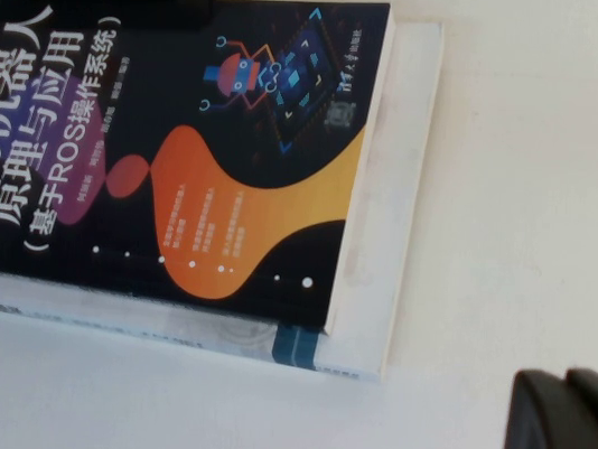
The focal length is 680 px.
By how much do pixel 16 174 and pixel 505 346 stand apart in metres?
0.27

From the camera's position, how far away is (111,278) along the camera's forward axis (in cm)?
33.3

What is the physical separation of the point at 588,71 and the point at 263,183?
0.606 feet

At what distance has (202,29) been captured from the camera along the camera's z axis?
37.4 cm

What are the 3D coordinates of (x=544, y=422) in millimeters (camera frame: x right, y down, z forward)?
(35, 28, 97)

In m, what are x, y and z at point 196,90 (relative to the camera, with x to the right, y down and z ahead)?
(-0.054, -0.071, 0.360)

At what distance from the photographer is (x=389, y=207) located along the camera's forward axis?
0.34 meters

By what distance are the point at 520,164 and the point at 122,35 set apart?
228mm

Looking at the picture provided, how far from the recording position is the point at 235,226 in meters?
0.33

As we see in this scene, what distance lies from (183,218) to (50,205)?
0.243ft

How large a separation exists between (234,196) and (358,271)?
0.07 m

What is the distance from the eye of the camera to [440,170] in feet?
1.19

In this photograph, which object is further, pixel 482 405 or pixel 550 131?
pixel 550 131

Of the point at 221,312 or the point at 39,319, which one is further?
the point at 39,319

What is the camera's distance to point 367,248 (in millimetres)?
329

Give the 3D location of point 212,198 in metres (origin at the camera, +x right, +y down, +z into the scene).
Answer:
(-0.043, -0.013, 0.335)

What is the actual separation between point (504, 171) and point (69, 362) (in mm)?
251

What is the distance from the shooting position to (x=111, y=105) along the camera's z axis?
367 millimetres

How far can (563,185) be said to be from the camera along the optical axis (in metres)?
0.35

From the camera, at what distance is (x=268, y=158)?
0.34m
